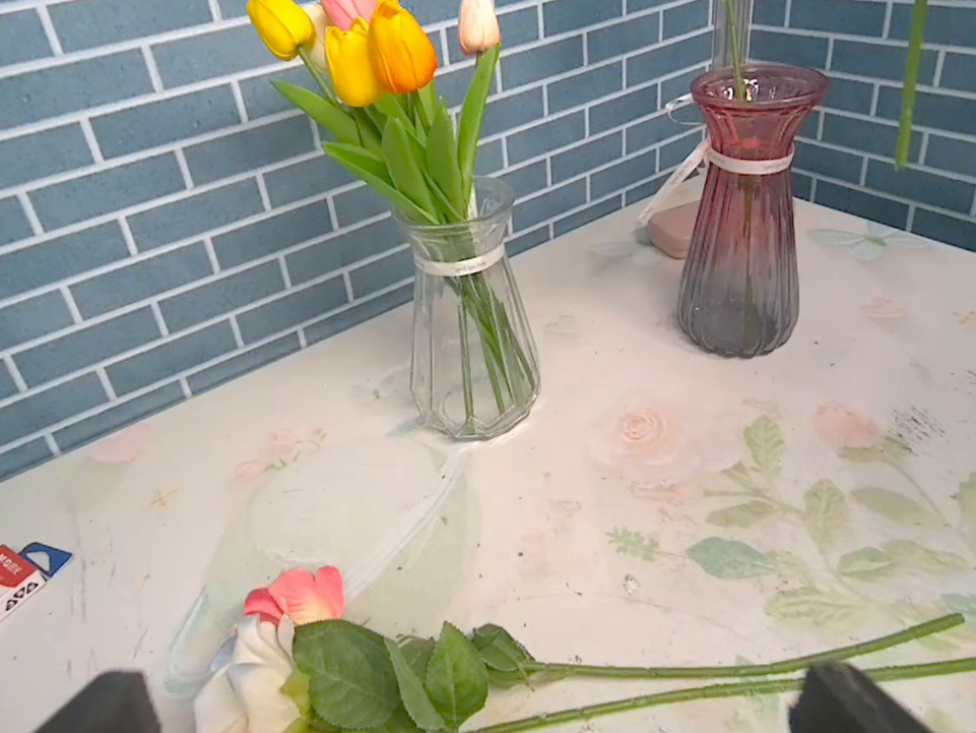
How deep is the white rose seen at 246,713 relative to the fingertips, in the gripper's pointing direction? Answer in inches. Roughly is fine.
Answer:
6 in
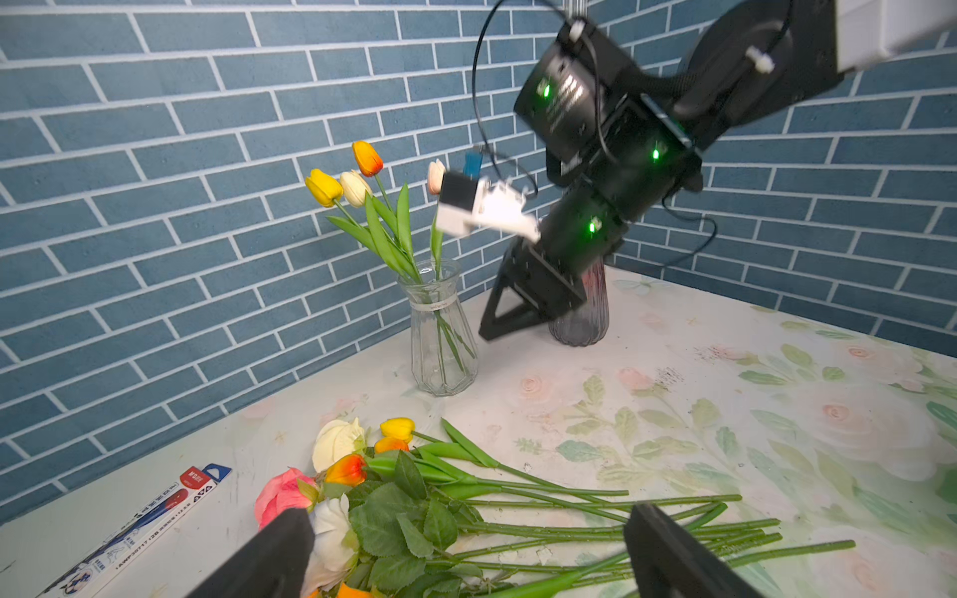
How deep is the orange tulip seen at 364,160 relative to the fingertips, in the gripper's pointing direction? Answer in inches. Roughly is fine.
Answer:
16 in
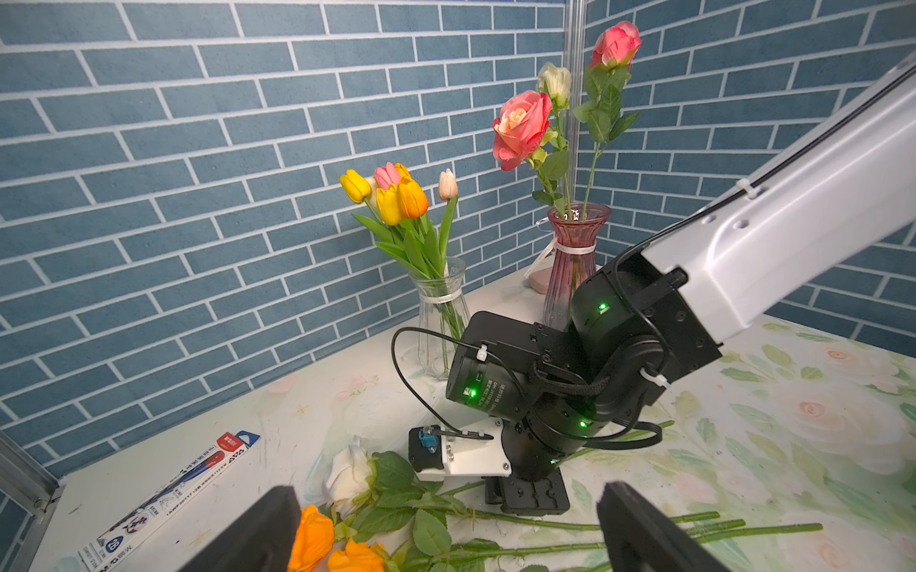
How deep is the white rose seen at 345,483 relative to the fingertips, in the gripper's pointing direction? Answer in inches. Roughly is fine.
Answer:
7 in
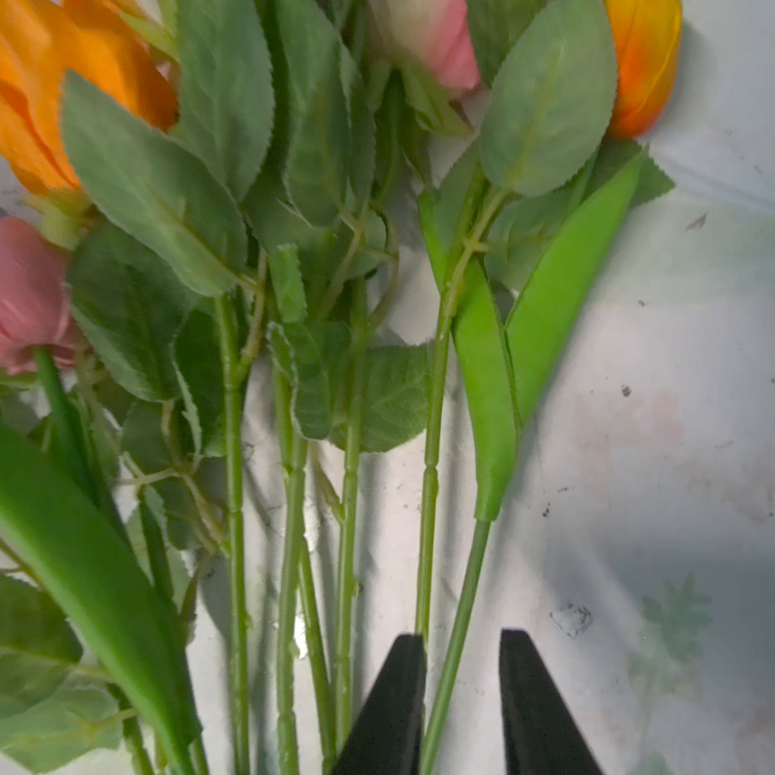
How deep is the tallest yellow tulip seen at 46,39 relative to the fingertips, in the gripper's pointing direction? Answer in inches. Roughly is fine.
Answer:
4 in
